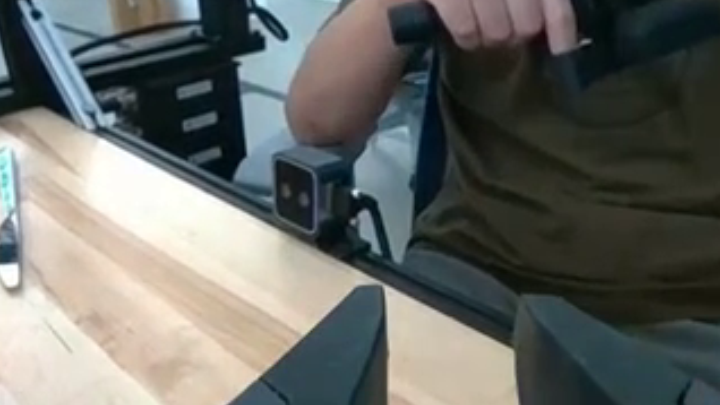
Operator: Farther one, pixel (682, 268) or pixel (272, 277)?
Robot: Pixel (682, 268)
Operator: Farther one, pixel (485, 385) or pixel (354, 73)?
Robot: Pixel (354, 73)
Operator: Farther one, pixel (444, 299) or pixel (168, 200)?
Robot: Pixel (168, 200)
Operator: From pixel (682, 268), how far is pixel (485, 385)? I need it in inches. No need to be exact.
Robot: Around 11 inches
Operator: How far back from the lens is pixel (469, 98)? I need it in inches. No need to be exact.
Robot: Around 23 inches
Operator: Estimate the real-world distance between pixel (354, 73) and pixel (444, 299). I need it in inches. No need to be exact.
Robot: Around 7 inches
